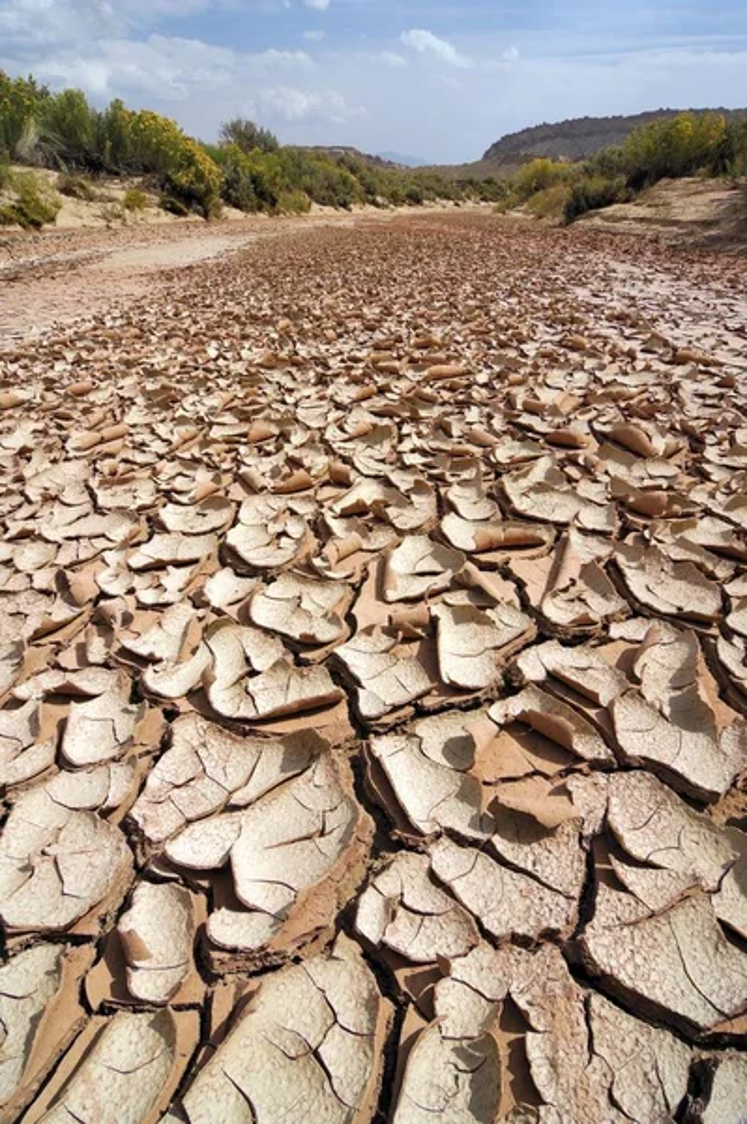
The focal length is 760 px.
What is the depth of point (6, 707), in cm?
76.8
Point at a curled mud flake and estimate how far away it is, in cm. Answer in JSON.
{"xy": [281, 855], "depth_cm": 68.0}
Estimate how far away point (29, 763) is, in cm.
73.2
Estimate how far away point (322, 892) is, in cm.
66.8
